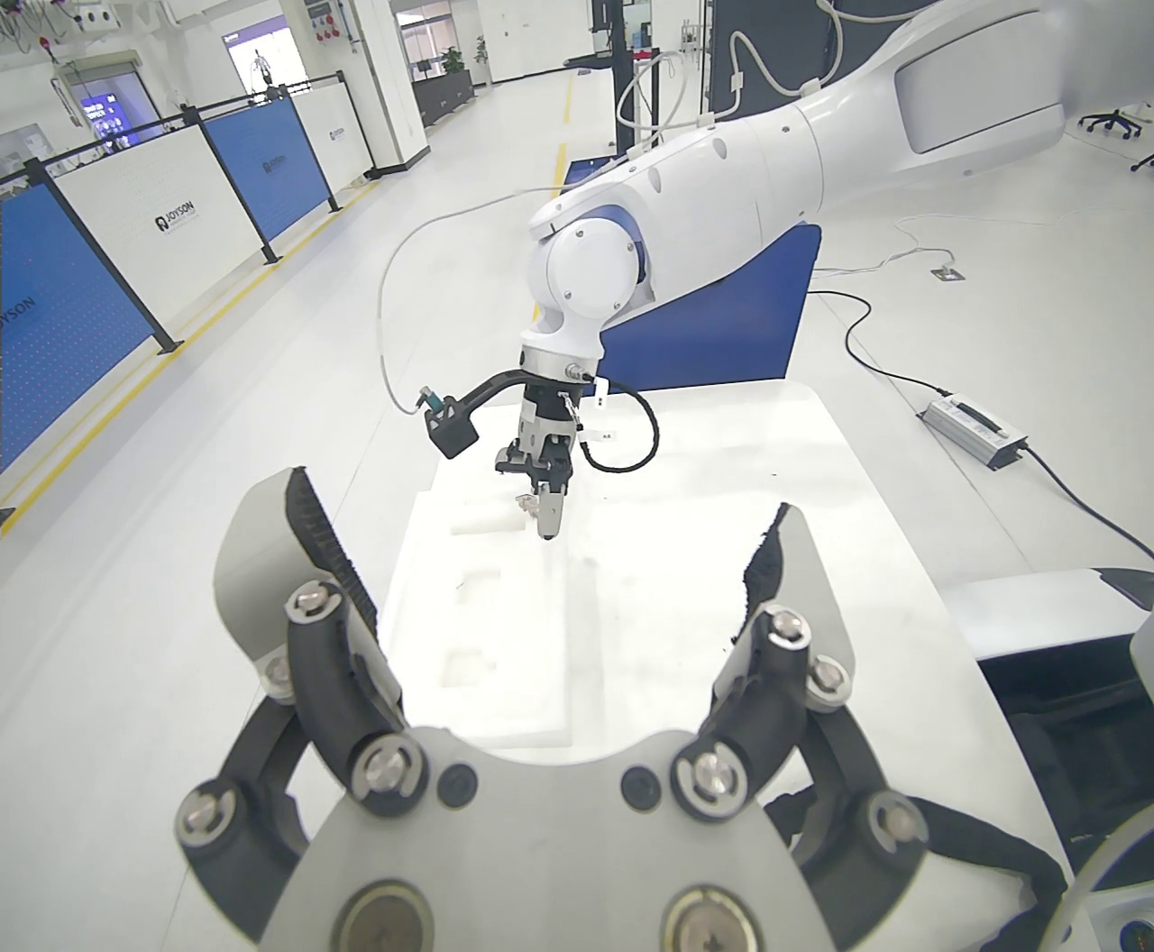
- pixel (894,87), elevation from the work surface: 40.4 centimeters
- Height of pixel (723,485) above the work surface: 0.0 centimeters
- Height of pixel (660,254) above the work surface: 31.3 centimeters
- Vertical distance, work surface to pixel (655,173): 36.7 centimeters
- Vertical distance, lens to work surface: 44.2 centimeters
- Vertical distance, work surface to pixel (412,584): 3.7 centimeters
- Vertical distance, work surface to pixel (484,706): 3.3 centimeters
